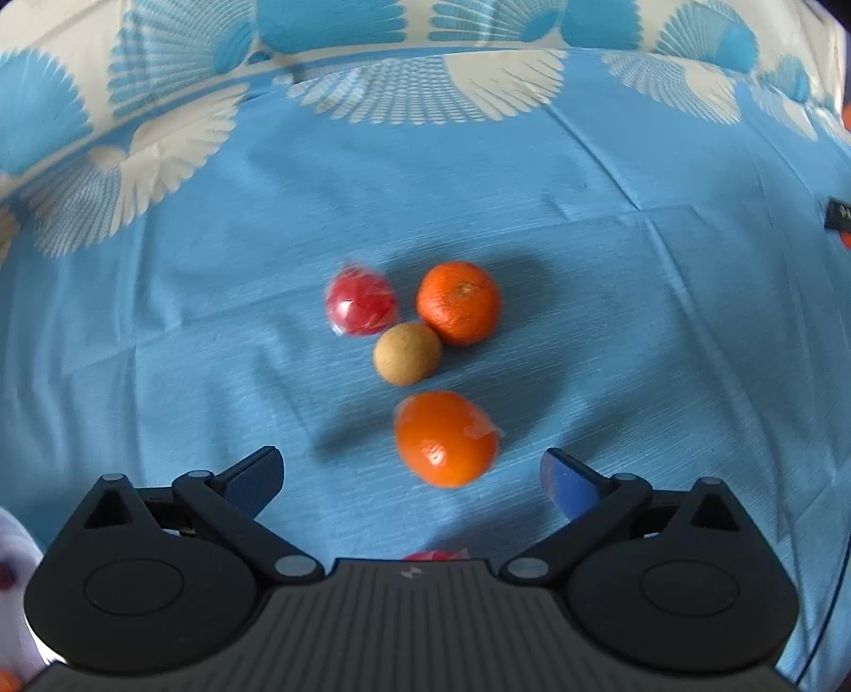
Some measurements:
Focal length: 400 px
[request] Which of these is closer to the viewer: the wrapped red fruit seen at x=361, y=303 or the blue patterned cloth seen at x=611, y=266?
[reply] The wrapped red fruit is the nearer one.
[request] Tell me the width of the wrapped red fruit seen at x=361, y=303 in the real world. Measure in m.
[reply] The wrapped red fruit seen at x=361, y=303: about 0.031 m.
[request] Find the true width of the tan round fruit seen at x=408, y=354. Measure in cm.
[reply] Probably around 2.9 cm.
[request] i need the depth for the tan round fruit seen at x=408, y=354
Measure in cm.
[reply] About 15.9 cm from the camera.
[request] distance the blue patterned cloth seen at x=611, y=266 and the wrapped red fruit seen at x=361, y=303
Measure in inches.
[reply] I'd say 5.4 in.
